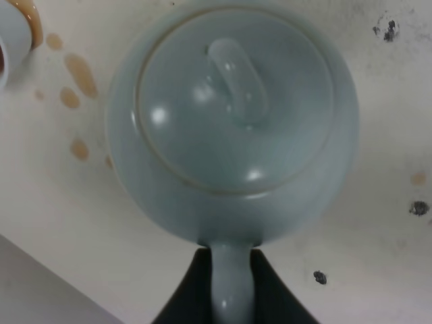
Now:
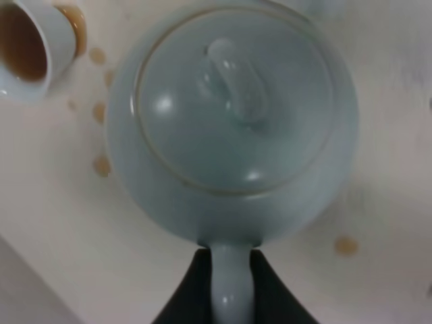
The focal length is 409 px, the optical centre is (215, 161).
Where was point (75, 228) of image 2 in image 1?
[66, 215]
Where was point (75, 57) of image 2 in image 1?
[32, 47]
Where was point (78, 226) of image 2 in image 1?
[68, 212]
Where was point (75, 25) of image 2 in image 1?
[29, 17]
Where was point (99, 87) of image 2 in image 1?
[62, 73]
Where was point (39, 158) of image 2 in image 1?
[20, 153]
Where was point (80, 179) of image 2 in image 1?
[61, 167]
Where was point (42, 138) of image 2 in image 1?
[18, 132]
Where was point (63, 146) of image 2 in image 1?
[39, 137]
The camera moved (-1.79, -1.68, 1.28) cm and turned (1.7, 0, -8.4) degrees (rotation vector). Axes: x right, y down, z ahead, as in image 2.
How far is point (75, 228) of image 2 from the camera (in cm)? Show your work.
Same point in image 1: (66, 215)
Lens distortion: small
Without the rotation = (66, 215) rotated by (-1.7, 0, 8.4) degrees = (58, 205)
Disparity in y = 205 - 228 = -23 px
Pixels from centre = 205 - 161 = 44 px
Depth = (focal length * move down - pixels from centre * move ahead) / disparity = (409 * (-1.68) - 44 * 1.28) / (-23) = (-687.12 - 56.32) / (-23) = -743.44 / (-23) = 32.3 cm
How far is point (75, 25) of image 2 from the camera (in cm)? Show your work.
Same point in image 1: (29, 17)
Lens distortion: small
Without the rotation = (29, 17) rotated by (-1.7, 0, 8.4) degrees = (53, 5)
Disparity in x = 53 - 75 = -22 px
Pixels from centre = 53 - 215 = -162 px
Depth = (focal length * move right - pixels from centre * move ahead) / disparity = (409 * (-1.79) - (-162) * 1.28) / (-22) = (-732.11 - (-207.36)) / (-22) = -524.75 / (-22) = 23.9 cm
